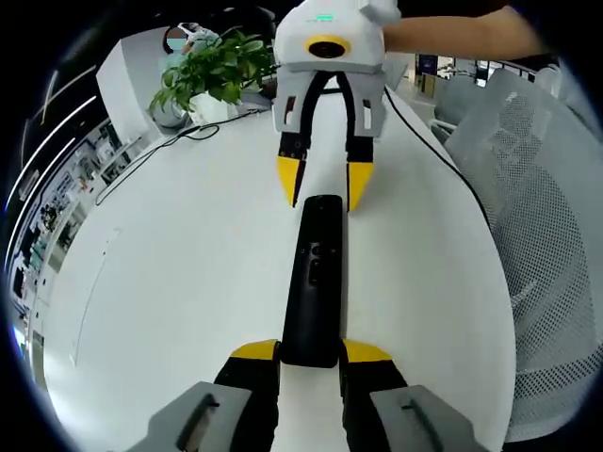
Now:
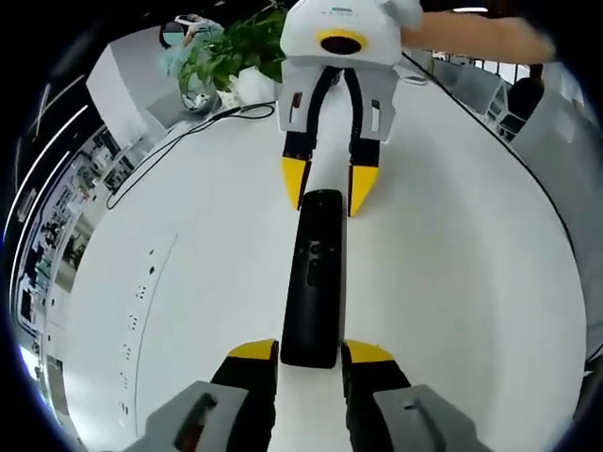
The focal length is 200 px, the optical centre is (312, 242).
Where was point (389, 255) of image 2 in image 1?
[197, 255]
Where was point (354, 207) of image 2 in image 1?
moved
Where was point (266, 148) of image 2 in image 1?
[187, 169]
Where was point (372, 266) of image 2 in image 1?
[184, 262]
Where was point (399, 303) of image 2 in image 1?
[186, 290]
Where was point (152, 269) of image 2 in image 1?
[105, 253]
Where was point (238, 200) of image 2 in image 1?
[153, 210]
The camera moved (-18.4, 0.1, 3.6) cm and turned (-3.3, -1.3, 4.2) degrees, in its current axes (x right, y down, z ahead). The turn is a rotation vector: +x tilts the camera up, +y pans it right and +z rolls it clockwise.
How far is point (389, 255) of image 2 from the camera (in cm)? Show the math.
Match in image 1: (197, 255)
Lens distortion: too large to triangulate
Depth by eye: about 15.7 cm
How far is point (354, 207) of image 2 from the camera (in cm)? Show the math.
Match in image 1: it moved, so can't triangulate
Depth by eye: about 17.6 cm
